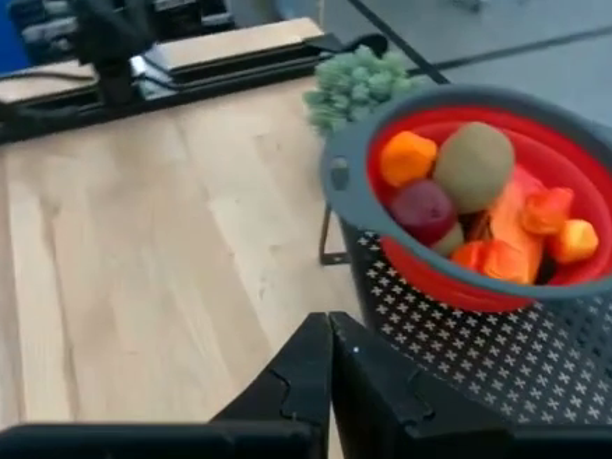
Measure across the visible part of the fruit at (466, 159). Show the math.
Actual span ≈ 5.3 cm
Edges: (446, 139), (500, 193)
Apparent span = √((500 − 446)² + (193 − 139)²) = 76 px
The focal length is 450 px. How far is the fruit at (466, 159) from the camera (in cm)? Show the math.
Depth = focal length × actual span ÷ apparent span = 450 × 5.3 ÷ 76 = 31.4 cm
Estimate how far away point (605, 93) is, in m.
2.204
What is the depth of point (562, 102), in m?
2.141
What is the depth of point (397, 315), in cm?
33.0
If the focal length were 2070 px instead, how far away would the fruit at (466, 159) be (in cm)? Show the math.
Depth = focal length × actual span ÷ apparent span = 2070 × 5.3 ÷ 76 = 144.4 cm
